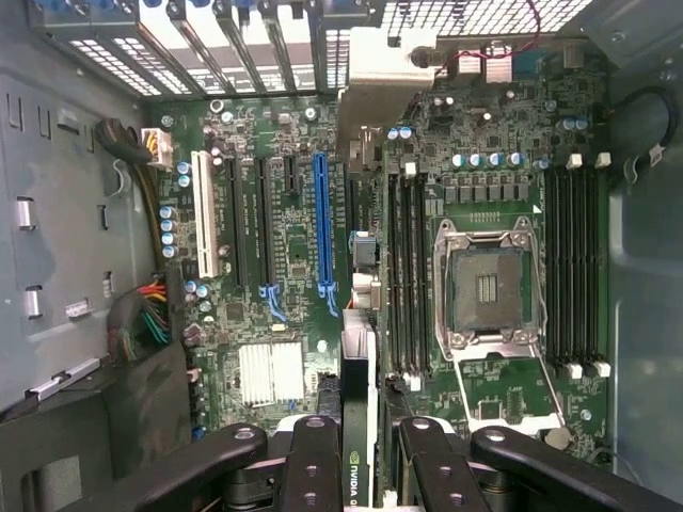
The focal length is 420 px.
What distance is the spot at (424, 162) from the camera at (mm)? 295 mm
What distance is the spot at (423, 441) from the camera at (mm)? 97 mm
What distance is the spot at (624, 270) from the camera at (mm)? 292 mm
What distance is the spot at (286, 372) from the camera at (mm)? 302 mm
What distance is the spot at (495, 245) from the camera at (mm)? 301 mm
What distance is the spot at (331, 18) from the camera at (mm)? 188 mm
